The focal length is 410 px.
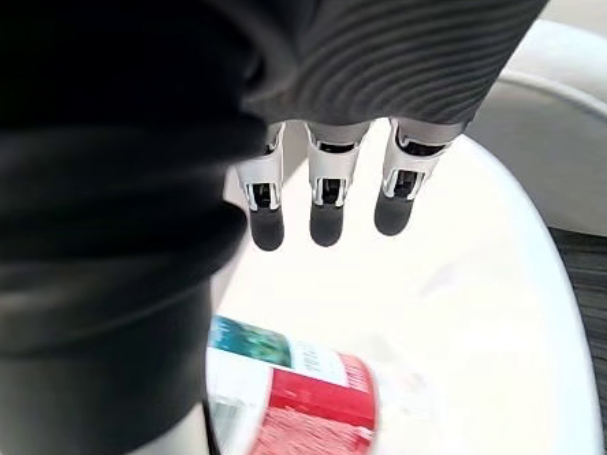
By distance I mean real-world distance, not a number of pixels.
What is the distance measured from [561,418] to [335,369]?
0.105 metres

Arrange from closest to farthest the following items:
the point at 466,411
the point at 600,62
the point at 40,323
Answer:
1. the point at 40,323
2. the point at 466,411
3. the point at 600,62

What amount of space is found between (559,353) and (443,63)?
4.42 inches

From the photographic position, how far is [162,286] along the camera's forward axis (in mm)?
55

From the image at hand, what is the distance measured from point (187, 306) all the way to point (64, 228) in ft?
0.071

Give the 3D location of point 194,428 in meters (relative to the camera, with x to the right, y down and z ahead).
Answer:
(-0.021, 0.038, 0.075)

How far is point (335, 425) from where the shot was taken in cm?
18.8

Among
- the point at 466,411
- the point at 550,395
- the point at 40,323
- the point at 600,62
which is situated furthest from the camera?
the point at 600,62

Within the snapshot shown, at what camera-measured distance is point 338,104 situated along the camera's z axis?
82mm

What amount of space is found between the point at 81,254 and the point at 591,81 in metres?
0.357

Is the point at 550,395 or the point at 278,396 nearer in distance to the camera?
the point at 550,395

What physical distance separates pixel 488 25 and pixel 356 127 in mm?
43

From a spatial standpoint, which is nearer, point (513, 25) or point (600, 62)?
point (513, 25)

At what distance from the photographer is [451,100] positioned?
82 mm

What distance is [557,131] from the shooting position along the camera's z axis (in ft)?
1.015

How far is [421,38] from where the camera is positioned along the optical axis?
6.6cm

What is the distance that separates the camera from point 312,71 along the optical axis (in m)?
0.072

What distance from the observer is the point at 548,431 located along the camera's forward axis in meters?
0.126

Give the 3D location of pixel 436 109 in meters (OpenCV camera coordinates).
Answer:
(0.027, -0.023, 0.085)

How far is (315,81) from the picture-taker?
0.074m

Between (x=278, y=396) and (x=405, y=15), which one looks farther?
(x=278, y=396)

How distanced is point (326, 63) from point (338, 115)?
16 mm

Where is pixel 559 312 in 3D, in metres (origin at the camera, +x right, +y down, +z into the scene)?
(0.091, 0.030, 0.144)
